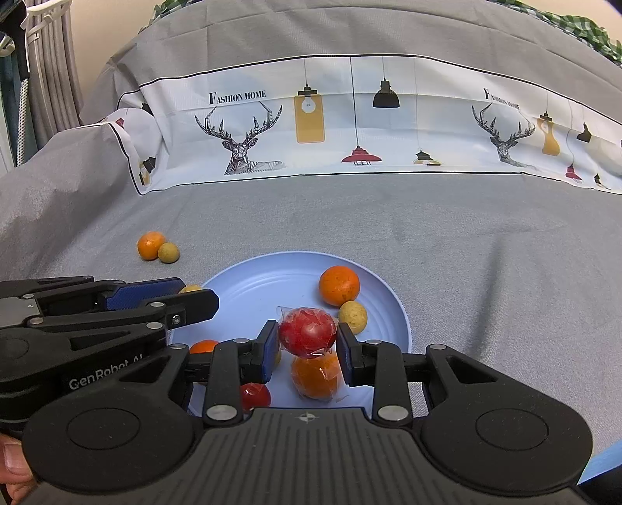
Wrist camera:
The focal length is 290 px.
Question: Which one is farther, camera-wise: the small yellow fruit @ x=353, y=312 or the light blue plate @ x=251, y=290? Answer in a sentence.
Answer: It would be the light blue plate.

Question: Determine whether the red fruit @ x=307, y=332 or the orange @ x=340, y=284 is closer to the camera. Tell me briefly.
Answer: The red fruit, I think.

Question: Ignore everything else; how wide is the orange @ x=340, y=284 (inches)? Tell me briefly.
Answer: Approximately 1.5 inches.

